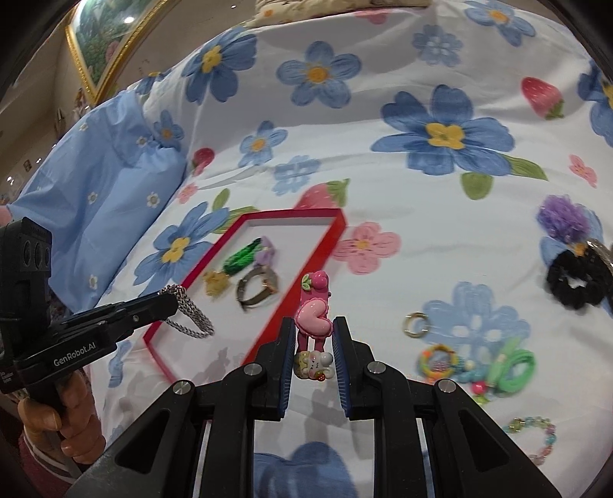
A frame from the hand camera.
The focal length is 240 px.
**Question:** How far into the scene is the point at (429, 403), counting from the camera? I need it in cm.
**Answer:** It's 6.2 cm away.

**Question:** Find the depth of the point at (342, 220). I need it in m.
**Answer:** The depth is 0.304 m.

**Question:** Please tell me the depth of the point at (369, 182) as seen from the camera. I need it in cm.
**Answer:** 34.4 cm from the camera.

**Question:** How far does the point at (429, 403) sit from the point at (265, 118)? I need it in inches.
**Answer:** ~24.3 in

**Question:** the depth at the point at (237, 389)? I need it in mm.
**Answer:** 67 mm.

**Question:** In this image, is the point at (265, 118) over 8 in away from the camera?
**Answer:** yes

